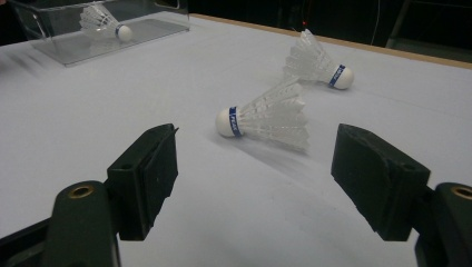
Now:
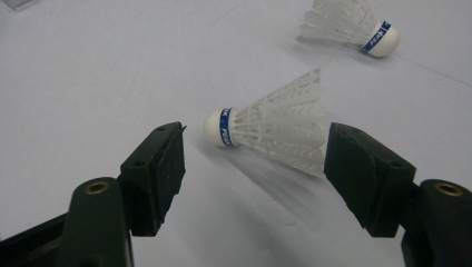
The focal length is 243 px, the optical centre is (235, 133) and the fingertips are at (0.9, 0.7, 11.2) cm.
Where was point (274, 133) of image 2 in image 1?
[269, 120]
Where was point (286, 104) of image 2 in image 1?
[277, 99]
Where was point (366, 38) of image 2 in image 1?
[331, 75]
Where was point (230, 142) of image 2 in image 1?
[238, 131]
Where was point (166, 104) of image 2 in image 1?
[184, 116]
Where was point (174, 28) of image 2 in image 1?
[189, 76]
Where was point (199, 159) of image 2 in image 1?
[212, 147]
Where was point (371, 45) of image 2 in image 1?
[334, 79]
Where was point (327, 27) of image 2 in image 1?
[302, 68]
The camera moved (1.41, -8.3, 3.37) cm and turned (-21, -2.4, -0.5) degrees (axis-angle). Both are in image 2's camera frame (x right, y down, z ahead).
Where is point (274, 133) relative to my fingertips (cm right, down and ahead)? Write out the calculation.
Same point in image 1: (269, 120)
Lens distortion: small
Without the rotation = (269, 120) rotated by (21, 2.4, 0.5) degrees = (284, 24)
Disparity in y = 24 - 133 = -109 px
Pixels from centre = 24 - 133 = -109 px
Depth = (focal length * move down - pixels from centre * move ahead) / disparity = (243 * (-8.3) - (-109) * 3.37) / (-109) = (-2016.9 - (-367.33)) / (-109) = -1649.57 / (-109) = 15.1 cm
Right of the camera = (x - centre x) * depth / focal length = (274 - 235) * 15.1 / 243 = 2.4 cm
Down from the camera = (y - centre y) * depth / focal length = (133 - 133) * 15.1 / 243 = 0.0 cm
From the fingertips = (right, down, depth) - fingertips = (2.4, 0.0, 15.1) - (0.9, 0.7, 11.2) = (1.5, -0.7, 3.9) cm
Between the fingers? no
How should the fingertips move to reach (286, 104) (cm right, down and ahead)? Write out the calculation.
Same point in image 1: (277, 99)
Lens distortion: small
Without the rotation = (277, 99) rotated by (21, 2.4, 0.5) degrees = (295, -2)
Disparity in y = -2 - 104 = -106 px
Pixels from centre = -2 - 133 = -135 px
Depth = (focal length * move down - pixels from centre * move ahead) / disparity = (243 * (-8.3) - (-135) * 3.37) / (-106) = (-2016.9 - (-454.95)) / (-106) = -1561.95 / (-106) = 14.7 cm
Right of the camera = (x - centre x) * depth / focal length = (286 - 235) * 14.7 / 243 = 3.1 cm
Down from the camera = (y - centre y) * depth / focal length = (104 - 133) * 14.7 / 243 = -1.8 cm
From the fingertips = (right, down, depth) - fingertips = (3.1, -1.8, 14.7) - (0.9, 0.7, 11.2) = (2.2, -2.5, 3.5) cm
Between the fingers? no
